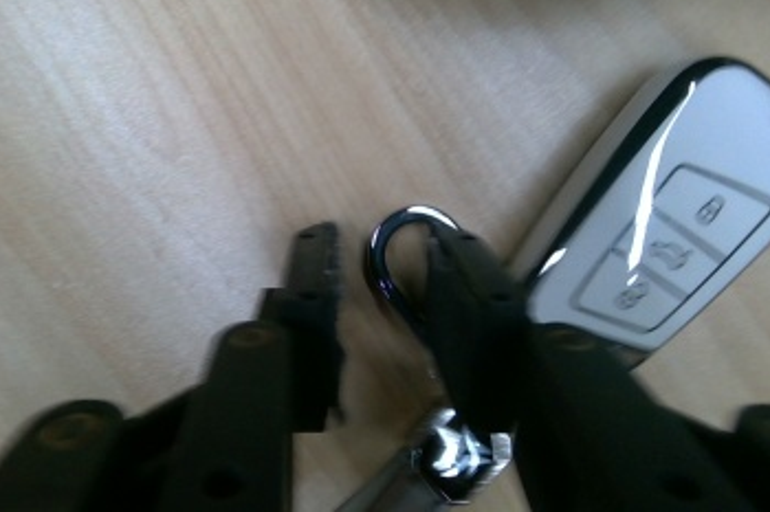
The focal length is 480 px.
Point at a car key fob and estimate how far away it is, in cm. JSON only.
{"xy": [685, 190], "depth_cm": 9.7}
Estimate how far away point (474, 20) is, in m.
0.100
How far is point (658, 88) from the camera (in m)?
0.097
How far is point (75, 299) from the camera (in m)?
0.112
